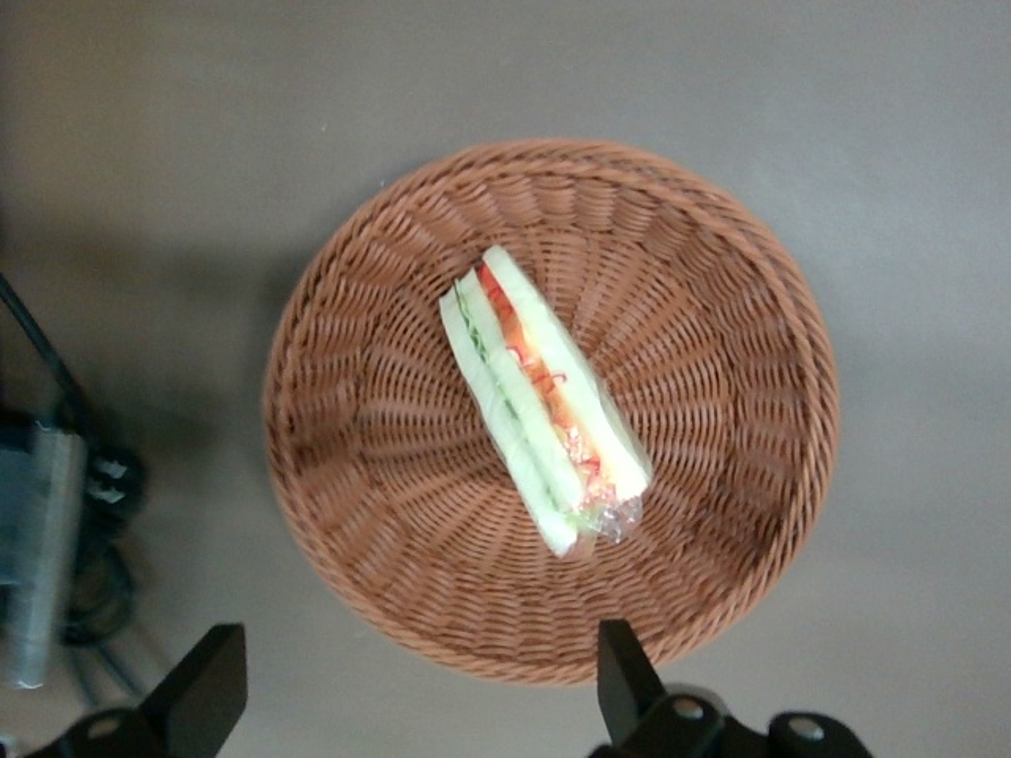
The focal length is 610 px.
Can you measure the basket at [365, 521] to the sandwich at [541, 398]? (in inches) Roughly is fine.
Roughly 6 in.

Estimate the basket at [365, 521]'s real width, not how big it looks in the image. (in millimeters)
Somewhere near 290 mm.

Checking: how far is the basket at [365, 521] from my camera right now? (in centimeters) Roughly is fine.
Approximately 36 cm.

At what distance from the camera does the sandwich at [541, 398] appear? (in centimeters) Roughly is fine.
I'd say 26 cm.

